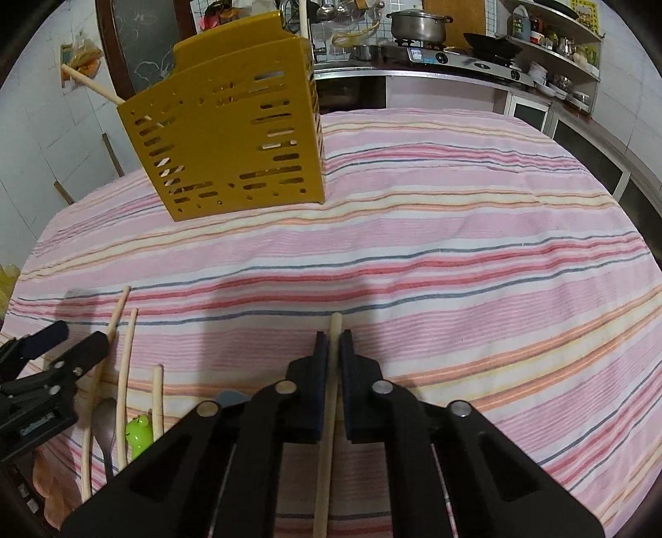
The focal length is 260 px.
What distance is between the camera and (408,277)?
0.464 ft

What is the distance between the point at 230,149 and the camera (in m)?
0.160

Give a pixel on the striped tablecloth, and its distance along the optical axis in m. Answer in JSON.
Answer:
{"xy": [455, 248], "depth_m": 0.151}

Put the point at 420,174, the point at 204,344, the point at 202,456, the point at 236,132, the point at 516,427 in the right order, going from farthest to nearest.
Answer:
the point at 420,174 > the point at 236,132 > the point at 204,344 > the point at 516,427 > the point at 202,456

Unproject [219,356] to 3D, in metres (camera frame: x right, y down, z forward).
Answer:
(-0.061, 0.046, 0.123)

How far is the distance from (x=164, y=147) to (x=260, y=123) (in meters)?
0.083

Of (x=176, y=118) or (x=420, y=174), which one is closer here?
(x=176, y=118)

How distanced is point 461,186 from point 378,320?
0.144 m

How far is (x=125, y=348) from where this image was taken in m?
0.129

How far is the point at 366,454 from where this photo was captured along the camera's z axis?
89 mm

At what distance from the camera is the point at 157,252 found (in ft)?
0.596

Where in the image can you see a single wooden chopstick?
(326, 434)

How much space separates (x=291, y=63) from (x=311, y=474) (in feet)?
0.711

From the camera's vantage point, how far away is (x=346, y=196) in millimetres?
194

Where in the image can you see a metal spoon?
(105, 421)

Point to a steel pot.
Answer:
[418, 22]

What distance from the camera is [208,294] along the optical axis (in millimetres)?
149

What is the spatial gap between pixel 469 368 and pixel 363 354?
0.178 feet

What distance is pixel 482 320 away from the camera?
0.120 meters

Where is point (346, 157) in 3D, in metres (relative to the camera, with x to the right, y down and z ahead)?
(0.015, -0.111, 0.231)

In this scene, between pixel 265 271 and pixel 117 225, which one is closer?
pixel 265 271
